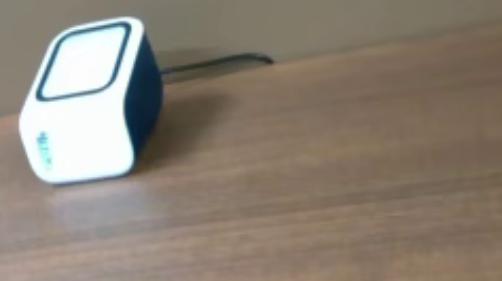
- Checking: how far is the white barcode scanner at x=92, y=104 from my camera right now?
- 511mm
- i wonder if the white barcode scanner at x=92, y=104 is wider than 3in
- yes
